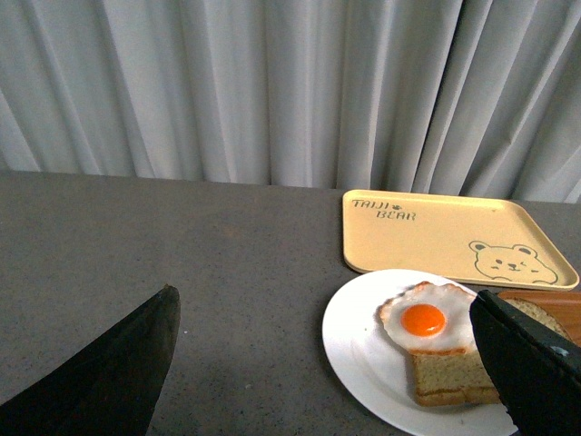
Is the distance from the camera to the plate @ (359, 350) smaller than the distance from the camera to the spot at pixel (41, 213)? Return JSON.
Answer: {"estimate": true}
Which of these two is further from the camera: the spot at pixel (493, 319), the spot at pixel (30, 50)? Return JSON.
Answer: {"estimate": "spot at pixel (30, 50)"}
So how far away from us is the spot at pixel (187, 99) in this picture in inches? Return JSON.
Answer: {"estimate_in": 25.4}
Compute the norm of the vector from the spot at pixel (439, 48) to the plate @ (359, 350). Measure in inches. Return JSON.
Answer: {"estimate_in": 17.7}
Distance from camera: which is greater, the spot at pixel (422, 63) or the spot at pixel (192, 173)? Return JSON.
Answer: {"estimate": "spot at pixel (192, 173)"}
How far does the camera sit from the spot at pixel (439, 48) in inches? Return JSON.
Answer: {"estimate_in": 21.0}
